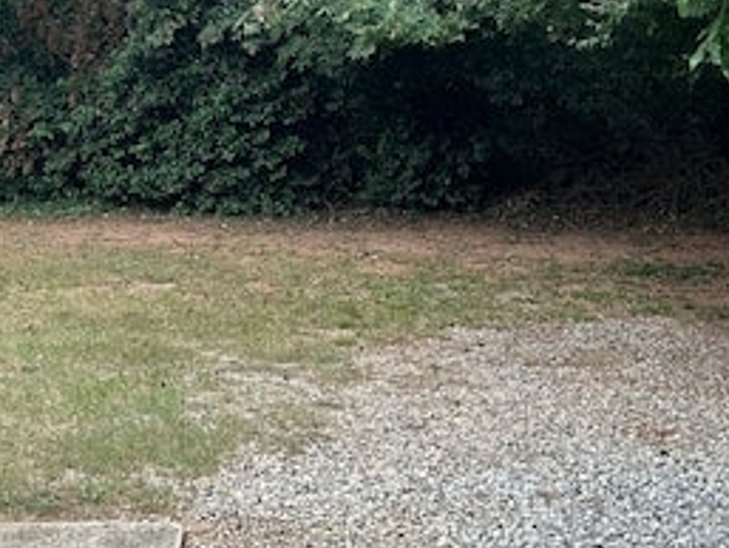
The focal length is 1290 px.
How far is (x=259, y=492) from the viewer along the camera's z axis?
4315mm

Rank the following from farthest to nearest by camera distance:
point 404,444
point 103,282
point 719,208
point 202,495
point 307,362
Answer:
1. point 719,208
2. point 103,282
3. point 307,362
4. point 404,444
5. point 202,495

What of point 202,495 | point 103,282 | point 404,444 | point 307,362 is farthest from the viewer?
point 103,282

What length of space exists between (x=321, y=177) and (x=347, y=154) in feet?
1.11

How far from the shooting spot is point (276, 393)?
576cm

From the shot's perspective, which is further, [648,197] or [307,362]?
[648,197]

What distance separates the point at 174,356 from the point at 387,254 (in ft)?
14.0

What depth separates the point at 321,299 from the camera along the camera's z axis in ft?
27.3

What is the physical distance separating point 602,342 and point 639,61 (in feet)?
16.7

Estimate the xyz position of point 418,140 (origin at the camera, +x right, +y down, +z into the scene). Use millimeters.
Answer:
(511, -1311, 12837)

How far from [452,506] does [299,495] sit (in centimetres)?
49

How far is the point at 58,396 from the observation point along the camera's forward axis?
5.45m

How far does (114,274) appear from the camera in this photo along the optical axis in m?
9.11

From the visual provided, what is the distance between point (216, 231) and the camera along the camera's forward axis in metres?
11.6

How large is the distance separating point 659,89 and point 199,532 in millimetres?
9357

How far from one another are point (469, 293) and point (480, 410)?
315 cm

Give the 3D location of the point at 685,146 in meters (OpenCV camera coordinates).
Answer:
(2.99, -1.22, 12.77)

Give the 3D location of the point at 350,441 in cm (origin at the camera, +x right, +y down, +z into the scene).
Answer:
(-6, 64, 502)

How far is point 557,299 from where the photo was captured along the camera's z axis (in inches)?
337

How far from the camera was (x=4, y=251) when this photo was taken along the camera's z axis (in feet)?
33.1

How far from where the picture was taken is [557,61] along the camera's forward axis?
12196 millimetres

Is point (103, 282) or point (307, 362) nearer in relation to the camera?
point (307, 362)

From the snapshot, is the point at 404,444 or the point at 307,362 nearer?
the point at 404,444
